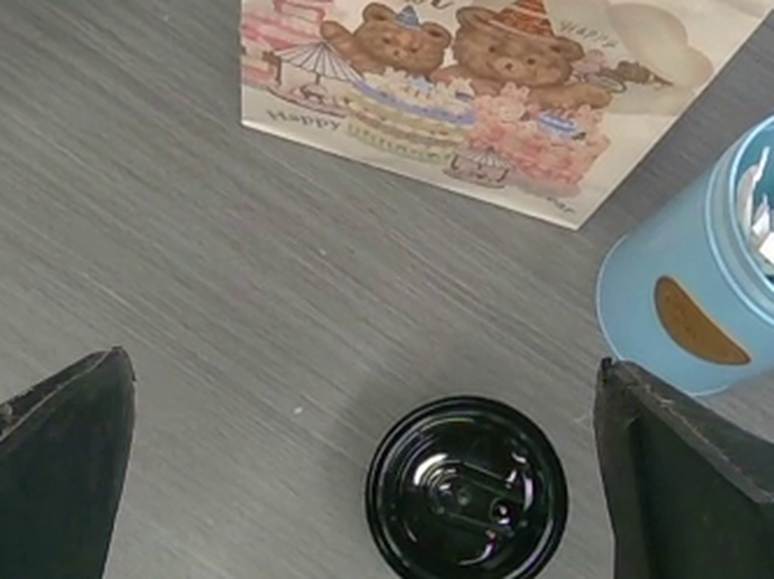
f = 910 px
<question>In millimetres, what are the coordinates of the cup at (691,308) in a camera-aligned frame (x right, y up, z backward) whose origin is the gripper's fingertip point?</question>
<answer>(153, 0, -285)</answer>
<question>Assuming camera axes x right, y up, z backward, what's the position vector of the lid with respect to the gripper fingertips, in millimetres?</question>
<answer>(42, -82, -264)</answer>
